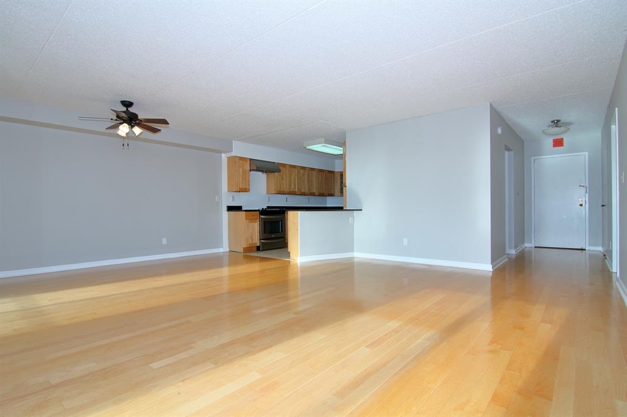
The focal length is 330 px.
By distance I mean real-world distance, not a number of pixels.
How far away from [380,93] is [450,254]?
2.69 metres

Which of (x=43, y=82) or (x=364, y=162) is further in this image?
(x=364, y=162)

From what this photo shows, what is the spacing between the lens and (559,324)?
2.53 m

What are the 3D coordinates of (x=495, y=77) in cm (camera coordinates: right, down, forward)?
(209, -150, 375)

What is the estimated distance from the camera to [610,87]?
4.06 meters

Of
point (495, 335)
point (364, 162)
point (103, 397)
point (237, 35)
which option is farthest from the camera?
point (364, 162)

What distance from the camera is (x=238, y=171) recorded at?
7305mm

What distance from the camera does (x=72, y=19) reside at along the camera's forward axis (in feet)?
8.43

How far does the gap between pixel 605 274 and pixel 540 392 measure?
3.90 meters

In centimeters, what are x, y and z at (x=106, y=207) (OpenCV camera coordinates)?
(-353, -2, 555)

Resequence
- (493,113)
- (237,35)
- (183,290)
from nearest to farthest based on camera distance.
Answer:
(237,35), (183,290), (493,113)

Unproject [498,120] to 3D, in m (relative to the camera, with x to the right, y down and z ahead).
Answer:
(2.94, -1.39, 5.18)

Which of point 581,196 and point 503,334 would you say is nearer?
point 503,334

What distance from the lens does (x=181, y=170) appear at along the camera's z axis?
6.59 m

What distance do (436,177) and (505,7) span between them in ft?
9.86

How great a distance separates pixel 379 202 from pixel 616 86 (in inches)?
134

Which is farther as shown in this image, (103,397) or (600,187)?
(600,187)

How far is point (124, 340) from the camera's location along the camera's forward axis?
234 centimetres

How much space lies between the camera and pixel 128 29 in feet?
8.88

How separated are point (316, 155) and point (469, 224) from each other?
527 centimetres

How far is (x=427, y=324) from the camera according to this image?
256 cm

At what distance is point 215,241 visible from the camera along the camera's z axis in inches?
282

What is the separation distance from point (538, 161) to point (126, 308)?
8.35 m
